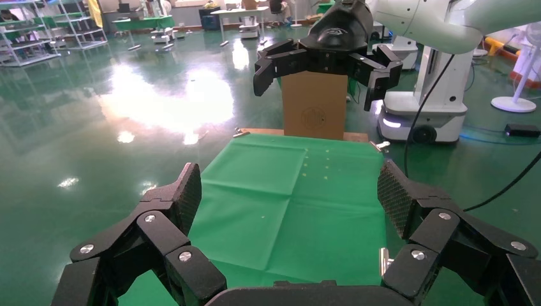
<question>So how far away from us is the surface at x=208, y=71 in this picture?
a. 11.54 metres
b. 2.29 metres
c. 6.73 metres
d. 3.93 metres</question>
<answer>d. 3.93 metres</answer>
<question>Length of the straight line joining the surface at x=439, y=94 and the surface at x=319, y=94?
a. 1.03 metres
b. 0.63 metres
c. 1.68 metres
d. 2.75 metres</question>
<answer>a. 1.03 metres</answer>
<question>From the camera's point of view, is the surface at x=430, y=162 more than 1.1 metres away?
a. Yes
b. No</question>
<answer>a. Yes</answer>
